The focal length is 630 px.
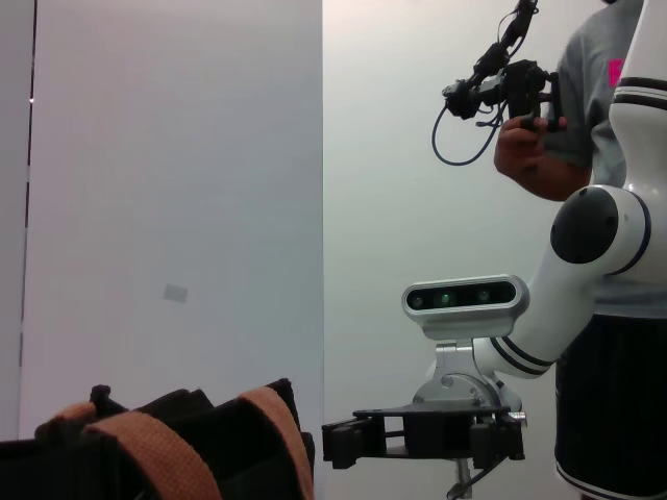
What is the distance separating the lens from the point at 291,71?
0.83 meters

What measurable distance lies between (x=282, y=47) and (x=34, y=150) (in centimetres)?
34.4

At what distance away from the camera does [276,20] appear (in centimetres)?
83.4

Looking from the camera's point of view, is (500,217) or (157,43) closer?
(157,43)

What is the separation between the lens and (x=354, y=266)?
169.1 cm

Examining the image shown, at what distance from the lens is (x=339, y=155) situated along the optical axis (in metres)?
1.76

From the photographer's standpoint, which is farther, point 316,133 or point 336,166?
point 336,166

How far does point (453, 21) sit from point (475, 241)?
599mm

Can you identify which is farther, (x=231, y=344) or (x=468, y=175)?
(x=468, y=175)

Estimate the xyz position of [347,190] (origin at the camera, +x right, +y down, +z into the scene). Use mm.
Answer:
(57, -173, 1737)

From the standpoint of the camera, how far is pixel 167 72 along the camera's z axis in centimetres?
82.6

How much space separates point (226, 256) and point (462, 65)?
43.49 inches

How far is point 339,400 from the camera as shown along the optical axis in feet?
5.40

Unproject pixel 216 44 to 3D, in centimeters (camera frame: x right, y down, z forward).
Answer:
(-14.3, -27.1, 82.9)

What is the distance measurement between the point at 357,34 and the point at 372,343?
0.86m

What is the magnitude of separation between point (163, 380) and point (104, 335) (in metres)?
0.09

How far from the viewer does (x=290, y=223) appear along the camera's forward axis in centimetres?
82.5

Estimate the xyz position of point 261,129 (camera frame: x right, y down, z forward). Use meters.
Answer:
(-0.085, -0.161, 0.828)

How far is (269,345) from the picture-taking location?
32.02 inches

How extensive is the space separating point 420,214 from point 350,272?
0.788 feet

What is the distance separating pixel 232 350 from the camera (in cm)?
81.1
